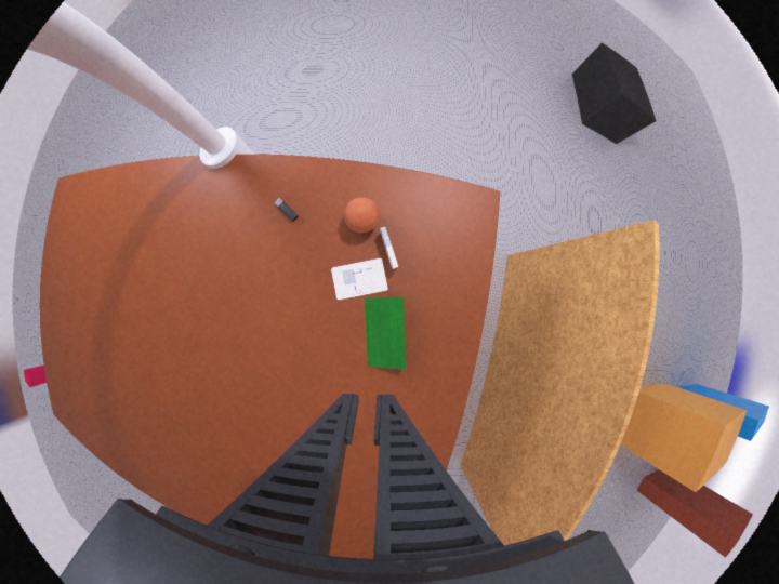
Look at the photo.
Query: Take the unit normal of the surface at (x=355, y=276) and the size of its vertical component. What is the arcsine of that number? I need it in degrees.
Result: 90
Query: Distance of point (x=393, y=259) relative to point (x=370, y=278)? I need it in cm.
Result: 5.5
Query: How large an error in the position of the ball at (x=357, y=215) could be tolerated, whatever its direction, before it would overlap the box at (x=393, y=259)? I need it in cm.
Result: 0.9
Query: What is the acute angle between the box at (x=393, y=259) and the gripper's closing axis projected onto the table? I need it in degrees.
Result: 73
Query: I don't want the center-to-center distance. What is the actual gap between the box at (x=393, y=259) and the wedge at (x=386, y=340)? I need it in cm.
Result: 4.6
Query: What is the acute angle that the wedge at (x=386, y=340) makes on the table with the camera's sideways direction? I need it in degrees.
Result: 88
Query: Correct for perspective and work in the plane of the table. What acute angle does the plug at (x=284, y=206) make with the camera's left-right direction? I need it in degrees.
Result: 44
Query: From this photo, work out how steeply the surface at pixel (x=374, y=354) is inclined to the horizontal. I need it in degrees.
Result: 25
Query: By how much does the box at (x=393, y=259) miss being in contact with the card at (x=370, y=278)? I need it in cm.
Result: 1.1
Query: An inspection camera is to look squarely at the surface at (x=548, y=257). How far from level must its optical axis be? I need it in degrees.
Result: 0
